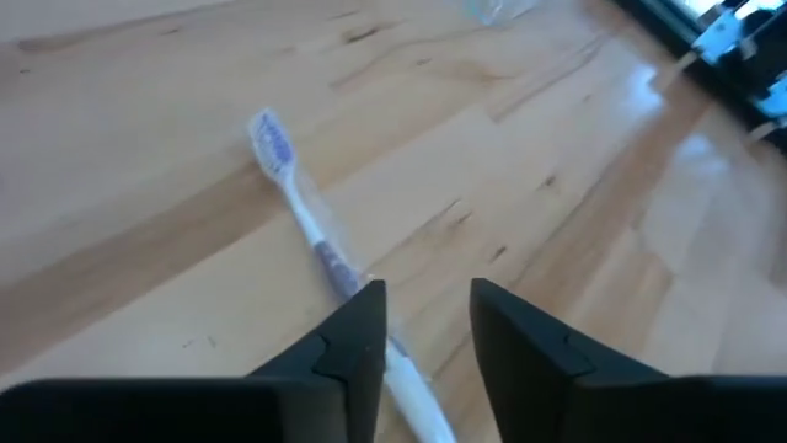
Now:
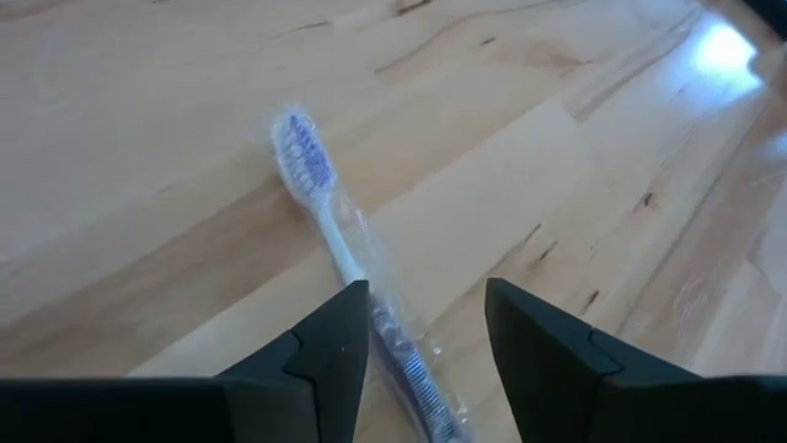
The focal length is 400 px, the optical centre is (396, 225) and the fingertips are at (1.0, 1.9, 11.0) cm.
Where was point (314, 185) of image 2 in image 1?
[281, 163]
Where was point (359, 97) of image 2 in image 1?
[317, 103]
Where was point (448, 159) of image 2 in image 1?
[387, 149]
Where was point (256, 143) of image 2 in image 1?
[236, 137]
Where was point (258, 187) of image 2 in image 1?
[239, 169]
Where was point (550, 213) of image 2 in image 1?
[468, 190]
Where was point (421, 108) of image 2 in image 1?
[366, 112]
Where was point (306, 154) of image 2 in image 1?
[274, 141]
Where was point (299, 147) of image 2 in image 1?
[269, 136]
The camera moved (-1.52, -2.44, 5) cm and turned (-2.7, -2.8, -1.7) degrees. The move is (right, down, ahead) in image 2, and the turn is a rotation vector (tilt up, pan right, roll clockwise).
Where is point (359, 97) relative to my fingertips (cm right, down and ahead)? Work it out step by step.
Same point in image 1: (317, 103)
Lens distortion: small
Without the rotation = (317, 103) rotated by (2.7, 2.8, 1.7) degrees = (340, 81)
Shift in x = 340 - 359 = -19 px
Pixels from centre = 340 - 396 = -56 px
Depth = (focal length · move right - pixels from centre · move ahead) / shift = (400 · (-1.52) - (-56) · 5) / (-19) = (-608 - (-280)) / (-19) = -328 / (-19) = 17.3 cm
Right of the camera = (x - centre x) · depth / focal length = (359 - 396) · 17.3 / 400 = -1.6 cm
Down from the camera = (y - centre y) · depth / focal length = (97 - 225) · 17.3 / 400 = -5.5 cm
From the fingertips = (right, down, depth) - fingertips = (-1.6, -5.5, 17.3) - (1.0, 1.9, 11.0) = (-2.6, -7.4, 6.3) cm
Would the fingertips close on that exact spot? no
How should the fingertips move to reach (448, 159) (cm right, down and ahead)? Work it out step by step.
Same point in image 1: (387, 149)
Lens distortion: small
Without the rotation = (387, 149) rotated by (2.7, 2.8, 1.7) degrees = (409, 129)
Shift in x = 409 - 448 = -39 px
Pixels from centre = 409 - 396 = 13 px
Depth = (focal length · move right - pixels from centre · move ahead) / shift = (400 · (-1.52) - 13 · 5) / (-39) = (-608 - 65) / (-39) = -673 / (-39) = 17.3 cm
Right of the camera = (x - centre x) · depth / focal length = (448 - 396) · 17.3 / 400 = 2.2 cm
Down from the camera = (y - centre y) · depth / focal length = (159 - 225) · 17.3 / 400 = -2.9 cm
From the fingertips = (right, down, depth) - fingertips = (2.2, -2.9, 17.3) - (1.0, 1.9, 11.0) = (1.2, -4.8, 6.3) cm
Would the fingertips close on that exact spot? no
